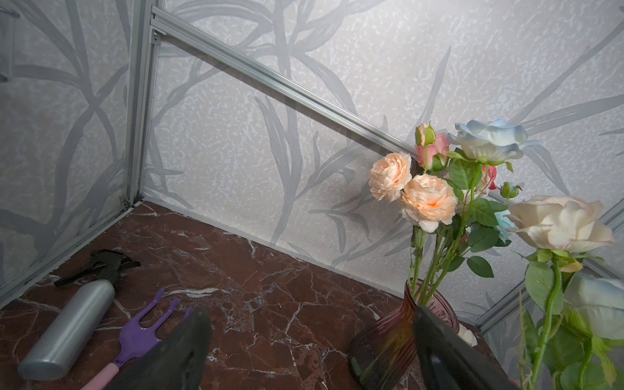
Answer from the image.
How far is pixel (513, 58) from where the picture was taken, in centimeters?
46.4 centimeters.
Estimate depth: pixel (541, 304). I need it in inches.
8.8 inches.
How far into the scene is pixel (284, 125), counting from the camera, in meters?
0.524 meters.
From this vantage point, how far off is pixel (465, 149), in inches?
12.2 inches.
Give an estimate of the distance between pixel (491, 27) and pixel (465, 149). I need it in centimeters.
32.0 centimeters.
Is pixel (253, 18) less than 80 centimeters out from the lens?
Yes.
